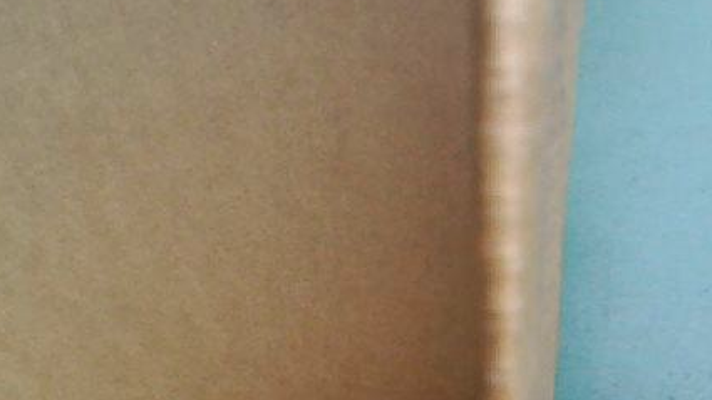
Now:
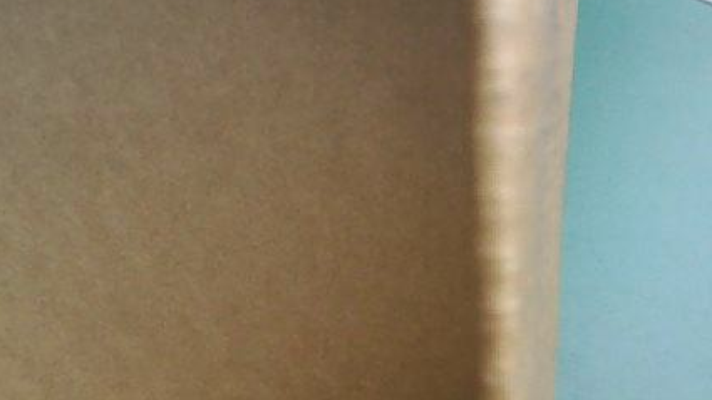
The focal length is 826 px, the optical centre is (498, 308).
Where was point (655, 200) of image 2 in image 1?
out of view
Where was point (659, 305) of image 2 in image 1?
out of view
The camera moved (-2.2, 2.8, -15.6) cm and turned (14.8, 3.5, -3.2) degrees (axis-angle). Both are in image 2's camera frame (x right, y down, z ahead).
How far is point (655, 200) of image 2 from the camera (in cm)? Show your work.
In image 1: out of view, so can't triangulate
Depth ≈ 49.2 cm
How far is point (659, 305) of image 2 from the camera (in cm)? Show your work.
In image 1: out of view, so can't triangulate
Depth ≈ 46.4 cm
